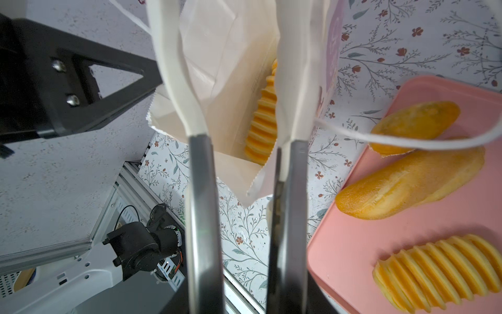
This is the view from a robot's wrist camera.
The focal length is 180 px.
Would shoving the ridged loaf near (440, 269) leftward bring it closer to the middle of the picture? Yes
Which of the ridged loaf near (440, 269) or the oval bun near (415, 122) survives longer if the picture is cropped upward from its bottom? The oval bun
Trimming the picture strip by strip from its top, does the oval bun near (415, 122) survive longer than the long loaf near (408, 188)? No
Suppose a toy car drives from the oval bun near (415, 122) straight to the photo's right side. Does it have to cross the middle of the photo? No
